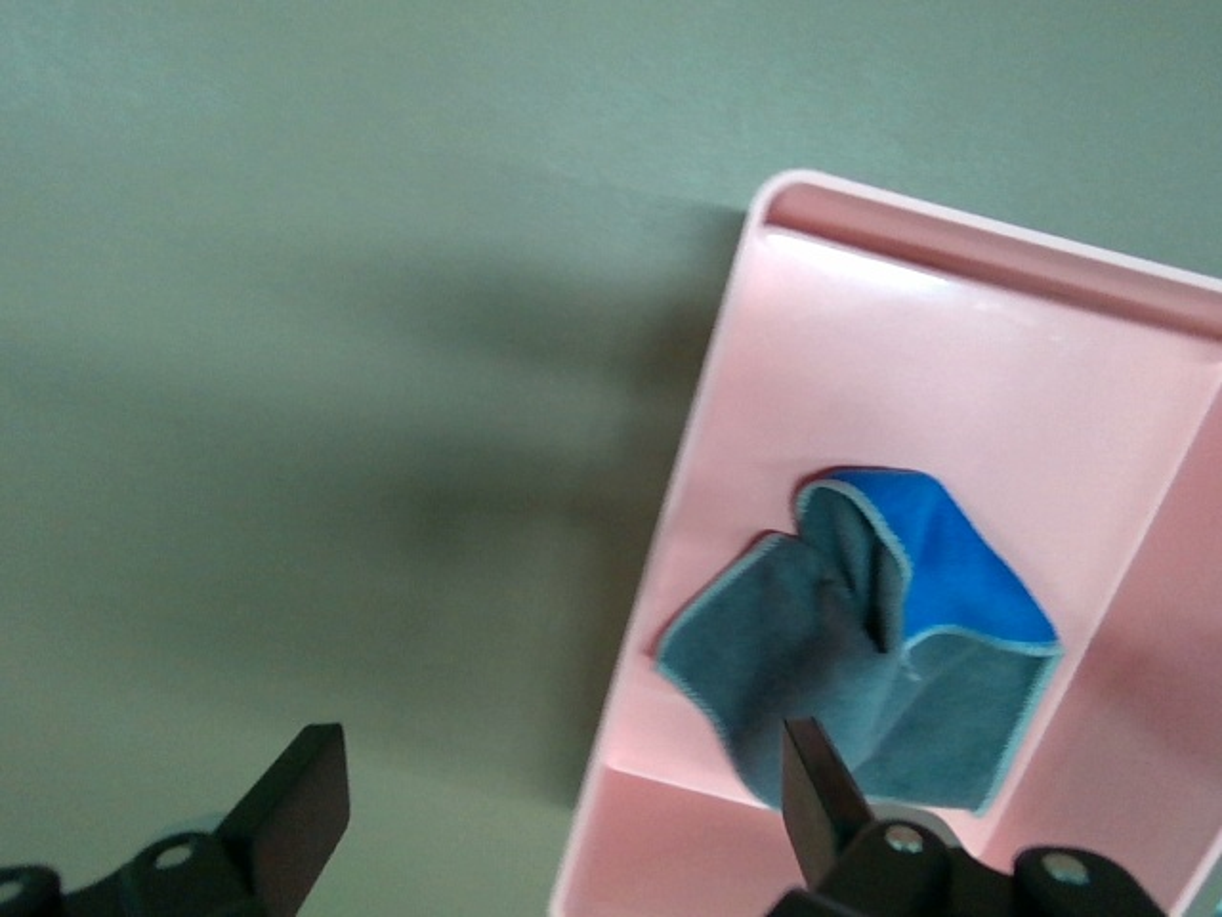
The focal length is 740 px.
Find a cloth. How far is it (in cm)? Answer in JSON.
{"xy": [860, 640], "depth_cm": 31.7}
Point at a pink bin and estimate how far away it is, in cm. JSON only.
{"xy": [1070, 365], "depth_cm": 33.3}
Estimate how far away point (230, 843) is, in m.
0.112
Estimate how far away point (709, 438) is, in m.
0.356
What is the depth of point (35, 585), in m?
0.408
